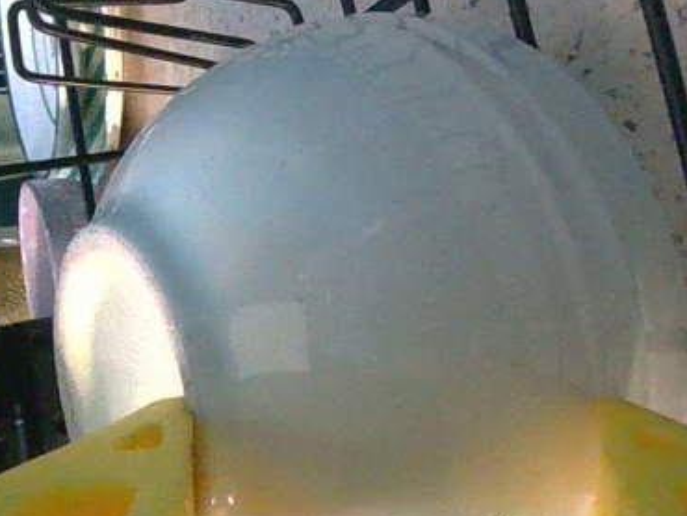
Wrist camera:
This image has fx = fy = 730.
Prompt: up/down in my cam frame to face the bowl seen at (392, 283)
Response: up

